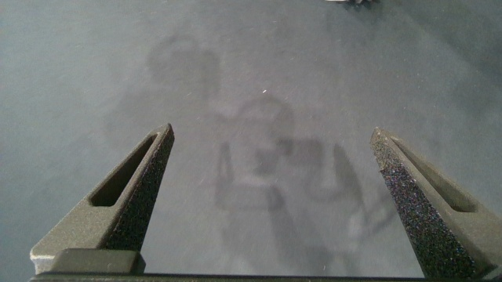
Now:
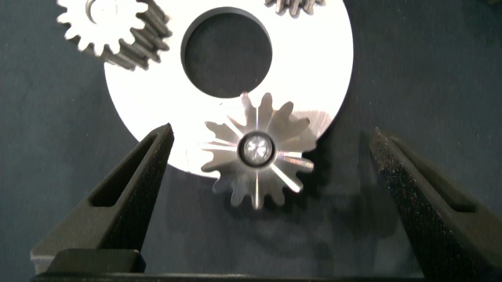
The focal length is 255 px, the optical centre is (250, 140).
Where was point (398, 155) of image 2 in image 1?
on the gripper
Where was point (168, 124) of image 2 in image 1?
on the gripper
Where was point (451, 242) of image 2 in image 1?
on the gripper
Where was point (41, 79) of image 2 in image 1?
out of view
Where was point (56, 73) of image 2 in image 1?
out of view
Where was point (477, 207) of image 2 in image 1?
on the gripper
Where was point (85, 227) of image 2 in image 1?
on the gripper
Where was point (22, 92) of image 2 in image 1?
out of view
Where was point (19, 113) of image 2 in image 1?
out of view
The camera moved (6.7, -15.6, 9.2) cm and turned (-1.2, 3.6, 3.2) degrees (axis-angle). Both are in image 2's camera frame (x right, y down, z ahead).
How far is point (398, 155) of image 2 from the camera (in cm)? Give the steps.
Match in image 1: it moves with the camera, so can't triangulate
Depth ≈ 10.0 cm
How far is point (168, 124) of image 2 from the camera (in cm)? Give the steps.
Match in image 1: it moves with the camera, so can't triangulate
Depth ≈ 11.6 cm
